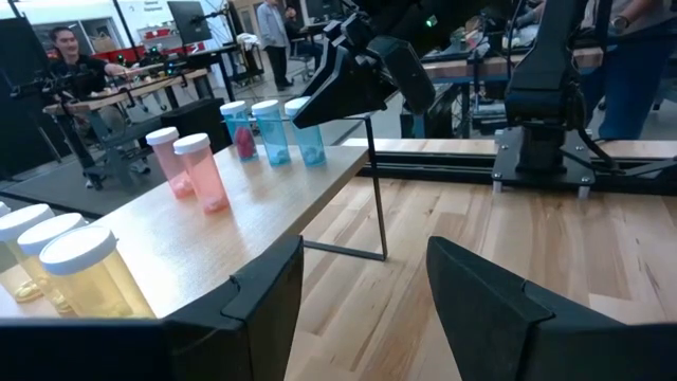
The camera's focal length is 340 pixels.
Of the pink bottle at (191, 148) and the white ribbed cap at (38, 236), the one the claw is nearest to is the white ribbed cap.
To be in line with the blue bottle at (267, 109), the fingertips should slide 0.082 meters left.
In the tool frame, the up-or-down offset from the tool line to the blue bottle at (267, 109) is 0.019 meters up.
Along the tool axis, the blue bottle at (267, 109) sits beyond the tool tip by 0.239 meters.
